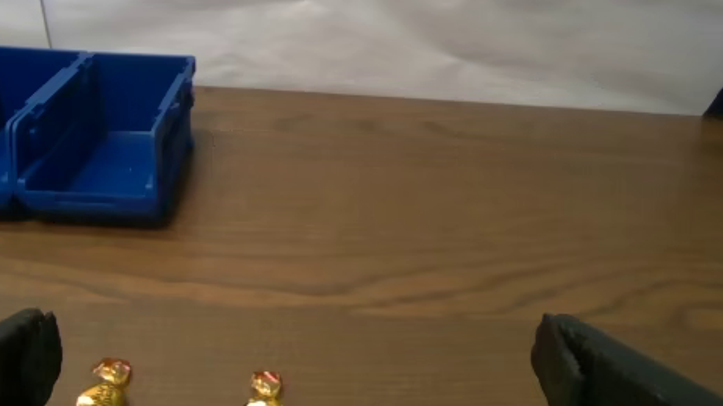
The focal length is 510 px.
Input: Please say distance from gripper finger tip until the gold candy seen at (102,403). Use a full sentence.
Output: From the fingertips, the distance to the gold candy seen at (102,403) comes to 19.2 centimetres.
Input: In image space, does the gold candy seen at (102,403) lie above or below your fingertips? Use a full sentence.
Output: In the picture, the gold candy seen at (102,403) is below the fingertips.
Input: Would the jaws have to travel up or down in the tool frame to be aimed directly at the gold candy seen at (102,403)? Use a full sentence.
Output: In the gripper's own frame, pointing straight at the gold candy seen at (102,403) requires the gripper to move down.
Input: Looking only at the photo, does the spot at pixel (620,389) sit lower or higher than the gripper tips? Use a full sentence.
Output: The spot at pixel (620,389) is lower in the photo.
